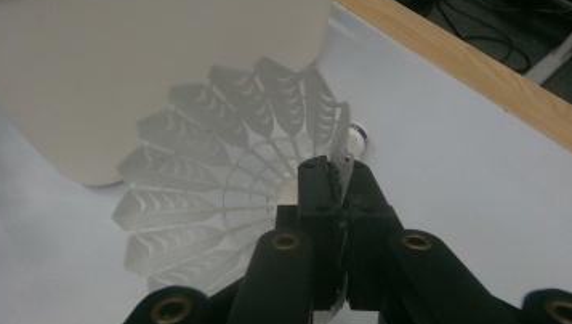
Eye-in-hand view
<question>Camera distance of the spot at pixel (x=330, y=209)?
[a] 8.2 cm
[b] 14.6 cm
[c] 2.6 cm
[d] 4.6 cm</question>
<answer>a</answer>
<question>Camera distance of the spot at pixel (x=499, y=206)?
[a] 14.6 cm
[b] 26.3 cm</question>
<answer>b</answer>
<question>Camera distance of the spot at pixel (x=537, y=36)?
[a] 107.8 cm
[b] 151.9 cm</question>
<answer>b</answer>
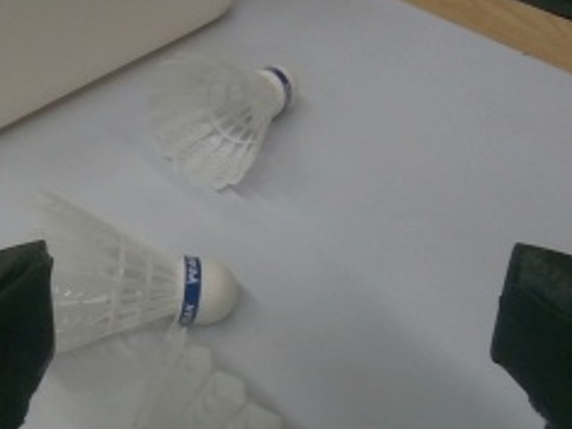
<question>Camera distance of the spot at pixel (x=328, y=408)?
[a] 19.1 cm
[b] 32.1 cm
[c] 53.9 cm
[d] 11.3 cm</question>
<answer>a</answer>
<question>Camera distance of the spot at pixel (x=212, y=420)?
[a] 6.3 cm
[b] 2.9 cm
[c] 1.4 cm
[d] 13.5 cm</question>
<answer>d</answer>
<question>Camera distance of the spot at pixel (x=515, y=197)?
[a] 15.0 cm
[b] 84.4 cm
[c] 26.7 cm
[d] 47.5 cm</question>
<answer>c</answer>
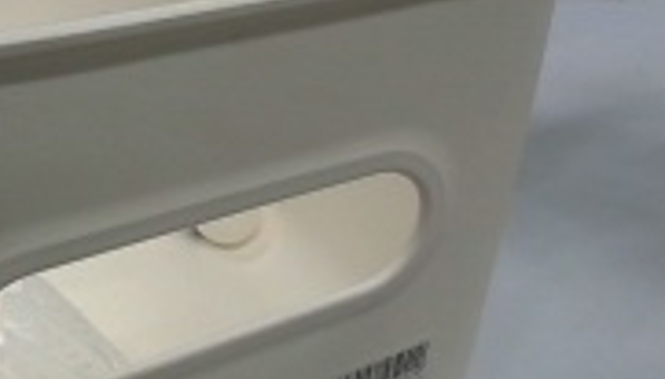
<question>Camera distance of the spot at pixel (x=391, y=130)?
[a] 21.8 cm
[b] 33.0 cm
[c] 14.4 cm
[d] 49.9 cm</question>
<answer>c</answer>
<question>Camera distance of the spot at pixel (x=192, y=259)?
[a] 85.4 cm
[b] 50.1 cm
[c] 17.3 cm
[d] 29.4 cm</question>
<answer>d</answer>
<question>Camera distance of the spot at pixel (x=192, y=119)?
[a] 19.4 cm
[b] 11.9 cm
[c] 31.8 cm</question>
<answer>b</answer>
